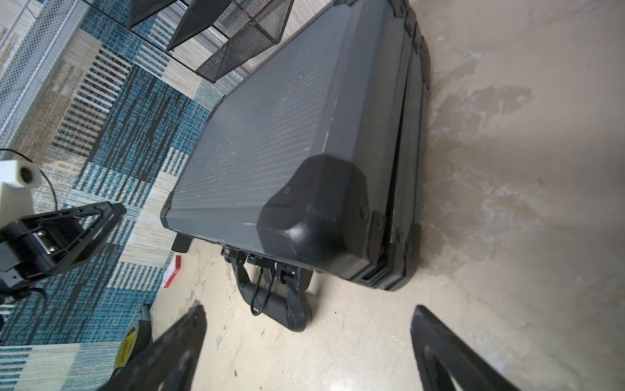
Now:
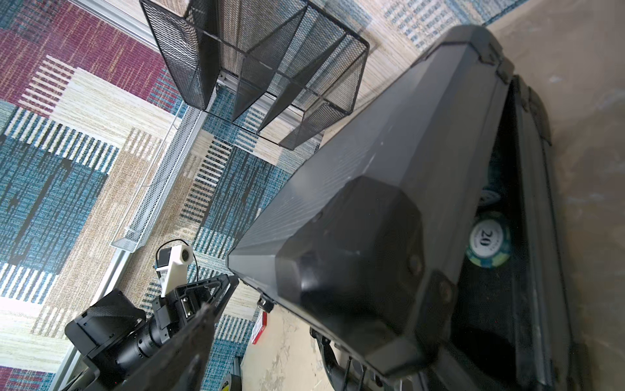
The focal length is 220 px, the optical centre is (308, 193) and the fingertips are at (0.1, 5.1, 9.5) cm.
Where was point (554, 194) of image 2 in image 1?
[423, 128]
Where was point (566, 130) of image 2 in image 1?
[440, 80]
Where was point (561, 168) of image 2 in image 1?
[431, 109]
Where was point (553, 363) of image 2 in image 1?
[398, 231]
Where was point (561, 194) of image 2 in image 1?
[428, 128]
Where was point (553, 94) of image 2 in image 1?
[437, 50]
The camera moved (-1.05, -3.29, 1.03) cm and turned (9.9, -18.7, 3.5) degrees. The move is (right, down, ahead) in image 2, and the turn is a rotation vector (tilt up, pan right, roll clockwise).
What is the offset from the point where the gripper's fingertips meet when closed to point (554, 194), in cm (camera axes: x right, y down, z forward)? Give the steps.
Match in image 1: (423, 128)
Lens distortion: small, but non-square pixels can throw off triangulation
Depth by eye ~ 14.7 cm
Right of the camera = (x - centre x) * depth / focal length = (554 - 308) * 14.7 / 220 = 16.4 cm
Down from the camera = (y - centre y) * depth / focal length = (194 - 193) * 14.7 / 220 = 0.1 cm
Offset = (right, down, depth) - fingertips = (16.4, 0.1, 14.7) - (0.1, 5.1, 9.5) = (16.3, -5.0, 5.2) cm
If I closed now, would that point be between the fingertips? no
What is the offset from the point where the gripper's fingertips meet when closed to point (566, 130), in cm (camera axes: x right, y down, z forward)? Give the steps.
Match in image 1: (440, 80)
Lens distortion: small, but non-square pixels can throw off triangulation
Depth by eye ~ 16.3 cm
Right of the camera ~ 19.2 cm
Down from the camera ~ -4.4 cm
Offset = (right, down, depth) - fingertips = (19.2, -4.4, 16.3) - (0.1, 5.1, 9.5) = (19.1, -9.5, 6.8) cm
If I closed now, would that point be between the fingertips? no
